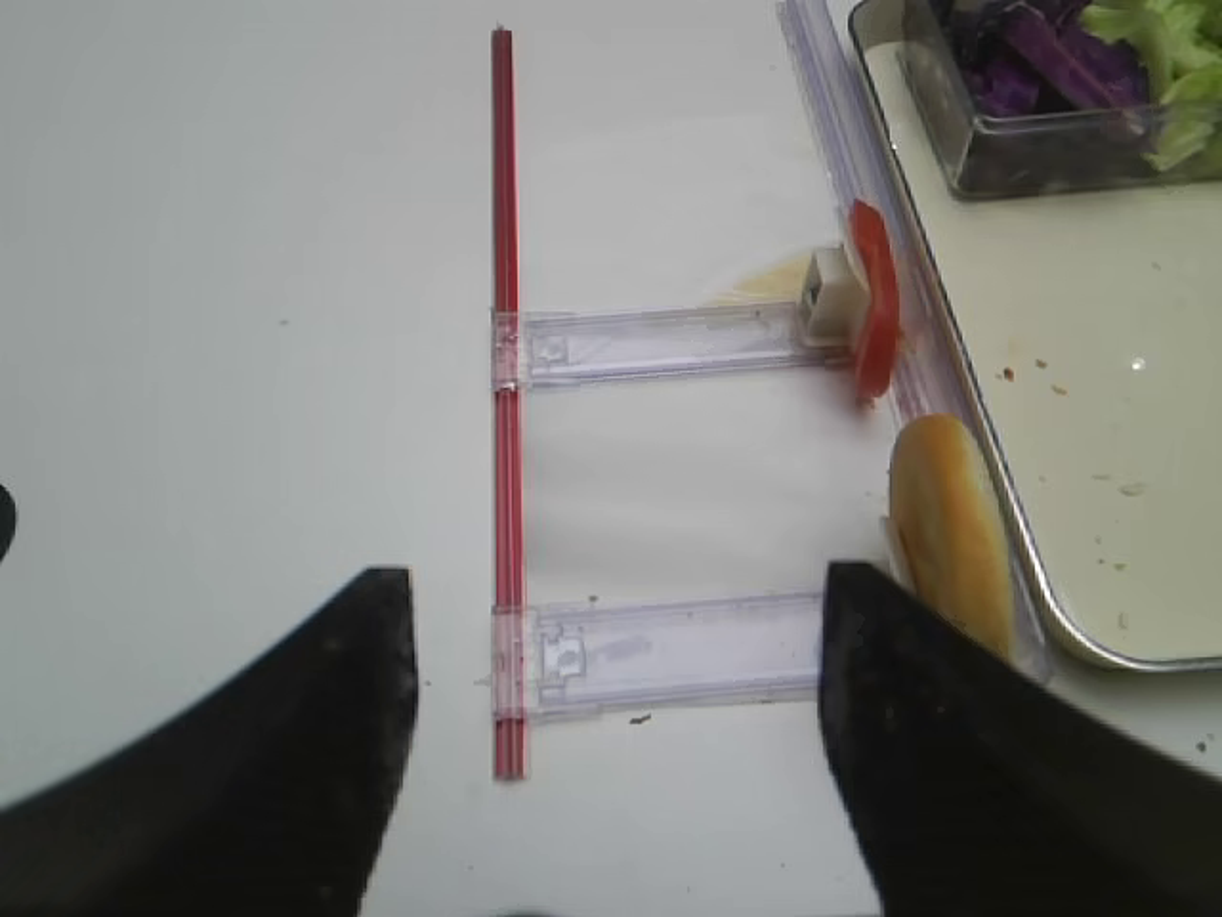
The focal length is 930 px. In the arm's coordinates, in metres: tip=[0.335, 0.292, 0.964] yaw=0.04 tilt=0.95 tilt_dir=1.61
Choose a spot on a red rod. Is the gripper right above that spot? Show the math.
Red rod: pixel (505, 381)
Where the gripper would land: (616, 853)
Offset right in the picture: about -0.040 m
Offset up in the picture: about 0.160 m
Picture right, in the arm's axes = (cos(yaw), sin(yaw)) = (cos(0.04), sin(0.04)) = (0.999, 0.040)
Picture up, in the arm's axes = (-sin(yaw), cos(yaw)) = (-0.040, 0.999)
Move = offset right * picture right + offset up * picture up = -0.040 * (0.999, 0.040) + 0.160 * (-0.040, 0.999) = (-0.046, 0.158) m
New position = tip + move = (0.335, 0.292) + (-0.046, 0.158) = (0.289, 0.450) m
Distance to move = sqrt((-0.046)^2 + 0.158^2) = 0.165 m
Lined up (within 0.02 m)? 0.165 >= 0.02, so no
